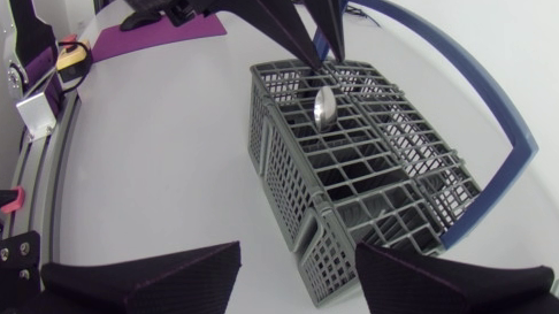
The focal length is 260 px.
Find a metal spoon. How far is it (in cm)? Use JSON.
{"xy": [326, 102], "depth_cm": 18.9}
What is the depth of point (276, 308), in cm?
22.1
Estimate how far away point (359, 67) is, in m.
0.273
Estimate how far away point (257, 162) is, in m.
0.295
